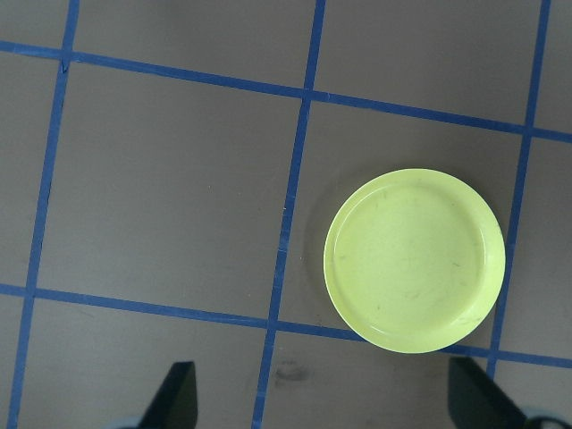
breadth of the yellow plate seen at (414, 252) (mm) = 185
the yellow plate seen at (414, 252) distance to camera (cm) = 42.6
